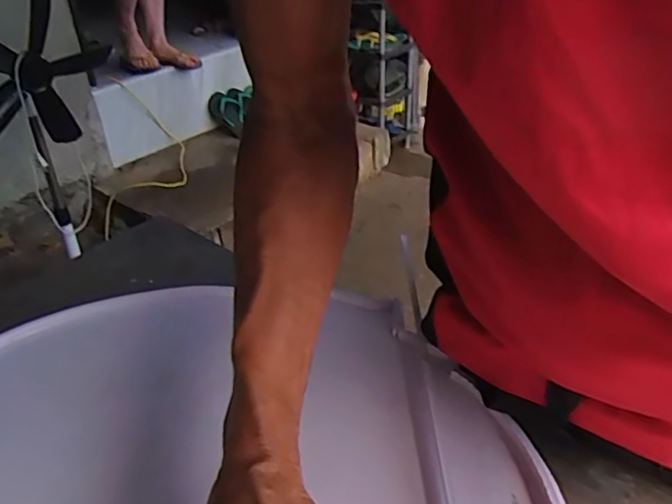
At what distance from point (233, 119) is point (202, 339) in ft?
6.396

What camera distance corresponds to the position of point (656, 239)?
24.6 cm

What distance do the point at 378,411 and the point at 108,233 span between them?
1734 millimetres

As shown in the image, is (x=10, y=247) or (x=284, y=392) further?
(x=10, y=247)

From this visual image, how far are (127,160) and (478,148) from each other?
205.1 centimetres

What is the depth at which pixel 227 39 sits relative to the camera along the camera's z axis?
100.19 inches

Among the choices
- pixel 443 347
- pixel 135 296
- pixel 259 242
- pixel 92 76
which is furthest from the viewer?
pixel 92 76

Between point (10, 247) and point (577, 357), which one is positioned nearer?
point (577, 357)

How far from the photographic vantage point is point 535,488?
0.403m

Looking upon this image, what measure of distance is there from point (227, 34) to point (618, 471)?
2.542 meters

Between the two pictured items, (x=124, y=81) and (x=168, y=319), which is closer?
(x=168, y=319)

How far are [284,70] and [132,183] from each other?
1925 mm

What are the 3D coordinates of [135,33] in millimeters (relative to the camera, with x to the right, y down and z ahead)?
(-714, -777, 2043)

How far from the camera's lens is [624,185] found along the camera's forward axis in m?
0.237

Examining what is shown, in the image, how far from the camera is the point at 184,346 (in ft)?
1.776

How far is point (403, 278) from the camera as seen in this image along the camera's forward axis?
807 mm

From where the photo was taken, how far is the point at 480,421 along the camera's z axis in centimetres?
45.1

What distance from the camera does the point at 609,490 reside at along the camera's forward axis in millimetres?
412

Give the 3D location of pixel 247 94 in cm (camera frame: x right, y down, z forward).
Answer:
(-37.2, -66.2, 244.9)

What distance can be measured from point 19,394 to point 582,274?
46.6 cm

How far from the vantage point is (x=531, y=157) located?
0.799 ft

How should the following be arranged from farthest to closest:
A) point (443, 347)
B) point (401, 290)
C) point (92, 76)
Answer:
point (92, 76)
point (401, 290)
point (443, 347)

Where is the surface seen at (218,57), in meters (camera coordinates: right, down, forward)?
(-0.466, -0.769, 2.292)
